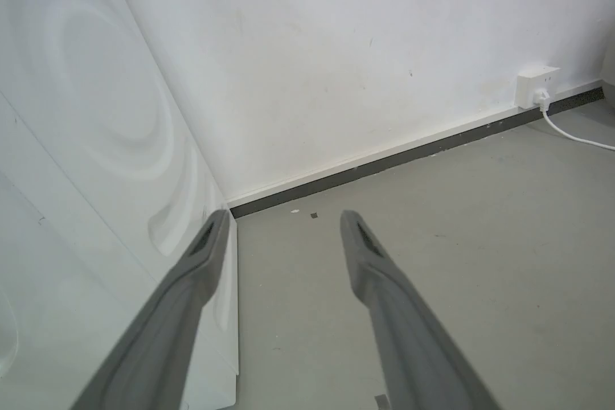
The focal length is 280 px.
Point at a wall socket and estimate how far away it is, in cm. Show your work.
Location: (537, 78)
Edges: (517, 84), (555, 90)
Span in the image = sqrt((555 - 517)^2 + (90 - 84)^2) = 38 px
Actual span: about 10.1 cm
Distance from the camera = focal length * actual span / span in the image = 280 * 10.1 / 38 = 74.4 cm
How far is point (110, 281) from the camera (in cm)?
25.2
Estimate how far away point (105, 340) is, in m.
0.292
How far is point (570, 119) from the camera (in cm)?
75.3
